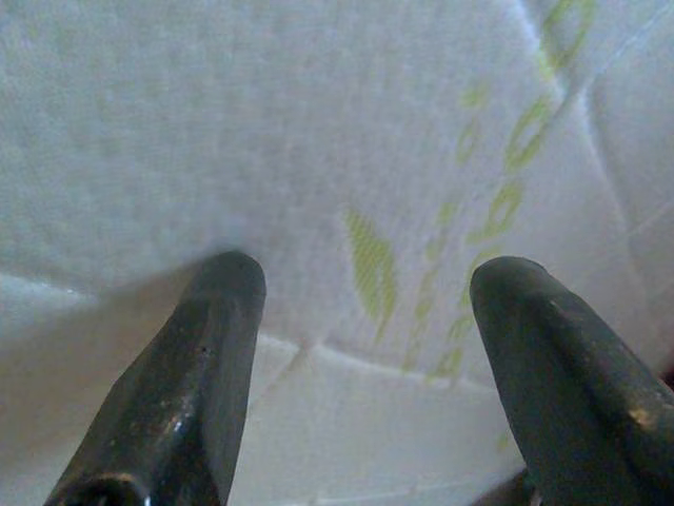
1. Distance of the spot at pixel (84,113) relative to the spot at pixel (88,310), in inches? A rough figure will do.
That's roughly 2 in.
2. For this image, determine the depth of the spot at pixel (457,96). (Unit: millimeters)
Somewhere near 109 mm.
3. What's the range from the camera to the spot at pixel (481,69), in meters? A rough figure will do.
Estimated at 0.11 m.
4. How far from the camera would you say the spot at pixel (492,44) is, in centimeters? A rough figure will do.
10 cm from the camera.
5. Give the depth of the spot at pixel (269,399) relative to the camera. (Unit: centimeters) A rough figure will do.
The depth is 15 cm.
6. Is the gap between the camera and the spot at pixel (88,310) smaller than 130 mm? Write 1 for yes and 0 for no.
1
